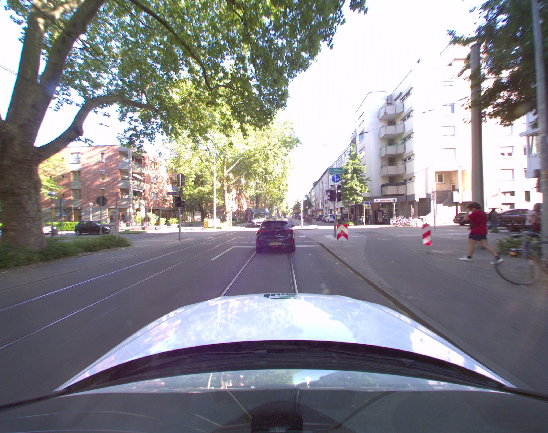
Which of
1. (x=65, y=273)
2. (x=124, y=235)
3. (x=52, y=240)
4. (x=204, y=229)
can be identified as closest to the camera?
(x=65, y=273)

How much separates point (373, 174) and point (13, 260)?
32643 mm

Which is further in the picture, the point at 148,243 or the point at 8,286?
the point at 148,243

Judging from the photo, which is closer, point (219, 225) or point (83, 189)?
point (219, 225)

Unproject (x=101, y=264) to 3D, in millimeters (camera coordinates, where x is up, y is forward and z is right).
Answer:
(-1731, 7349, -6316)

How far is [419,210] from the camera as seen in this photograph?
86.9ft

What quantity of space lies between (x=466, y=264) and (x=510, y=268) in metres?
0.80

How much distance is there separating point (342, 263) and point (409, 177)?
25.7 meters

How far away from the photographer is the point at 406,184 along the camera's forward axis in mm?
26683

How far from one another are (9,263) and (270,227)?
8.40 m

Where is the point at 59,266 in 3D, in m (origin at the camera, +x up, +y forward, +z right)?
(-1.74, 7.12, -7.58)

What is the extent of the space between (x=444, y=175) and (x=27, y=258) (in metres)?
36.2

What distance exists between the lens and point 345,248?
889 cm

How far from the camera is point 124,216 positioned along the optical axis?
52.7m

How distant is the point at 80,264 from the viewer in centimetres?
721

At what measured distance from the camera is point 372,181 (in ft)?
96.9

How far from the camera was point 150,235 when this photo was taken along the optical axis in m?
19.7

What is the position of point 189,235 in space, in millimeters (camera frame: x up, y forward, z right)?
(-1816, 18374, -7930)

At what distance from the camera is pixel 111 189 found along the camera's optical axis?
1325 inches

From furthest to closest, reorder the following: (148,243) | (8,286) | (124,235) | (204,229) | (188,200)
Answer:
(188,200) → (204,229) → (148,243) → (124,235) → (8,286)

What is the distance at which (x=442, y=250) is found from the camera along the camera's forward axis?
7477mm

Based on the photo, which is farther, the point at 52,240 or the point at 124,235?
the point at 124,235

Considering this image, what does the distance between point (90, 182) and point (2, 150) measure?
35059mm
